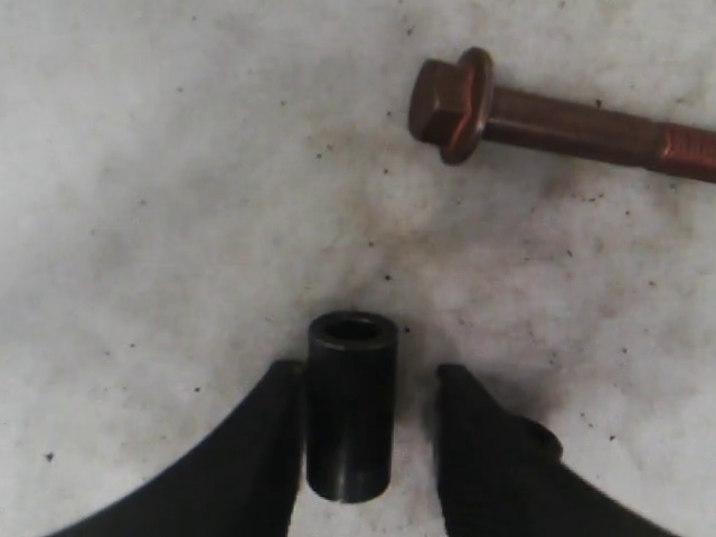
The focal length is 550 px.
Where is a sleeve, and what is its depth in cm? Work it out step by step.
Pixel: (350, 404)
Edge pixels: (345, 502), (353, 311)
Span in pixels = √((353 − 345)² + (502 − 311)²) = 191 px
Physical span ≈ 3.7 cm
Depth = focal length × physical span ÷ span in pixels = 550 × 3.7 ÷ 191 = 10.7 cm
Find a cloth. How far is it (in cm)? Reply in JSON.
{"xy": [169, 224], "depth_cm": 10.7}
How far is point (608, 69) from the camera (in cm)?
10.7
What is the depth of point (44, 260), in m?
0.11
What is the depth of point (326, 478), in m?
0.11
